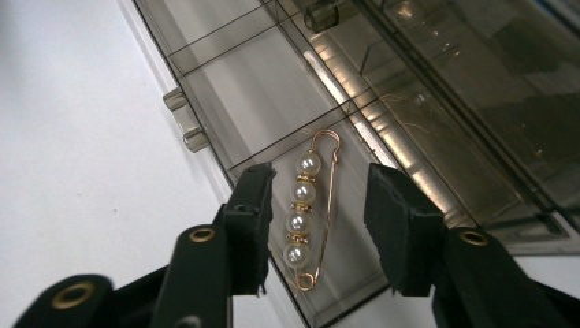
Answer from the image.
> How wide do my fingers need to spread to hold the pearl hairpin seen at column 297, row 256, in inches?
The estimated width of the pearl hairpin seen at column 297, row 256 is 0.8in.
> Give me the longest visible dimension of the pearl hairpin seen at column 297, row 256. I need it in inches.
In real life, the pearl hairpin seen at column 297, row 256 is about 2.9in long.
